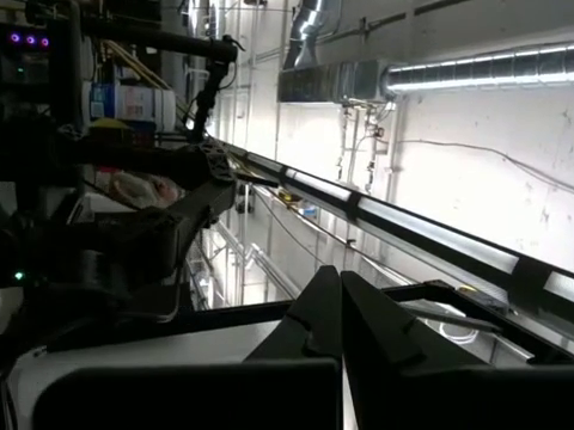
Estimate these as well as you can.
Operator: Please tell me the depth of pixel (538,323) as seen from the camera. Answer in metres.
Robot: 1.26 m.
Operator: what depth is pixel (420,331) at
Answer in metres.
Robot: 0.07 m.
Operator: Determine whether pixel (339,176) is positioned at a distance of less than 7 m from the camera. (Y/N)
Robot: Y.
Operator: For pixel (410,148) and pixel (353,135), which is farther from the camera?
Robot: Pixel (353,135).
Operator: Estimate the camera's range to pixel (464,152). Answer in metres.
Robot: 2.44 m.
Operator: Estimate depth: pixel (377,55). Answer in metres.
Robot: 3.25 m.
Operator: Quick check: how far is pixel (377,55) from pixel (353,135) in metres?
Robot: 0.69 m.
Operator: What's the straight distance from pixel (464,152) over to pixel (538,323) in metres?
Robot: 1.44 m.
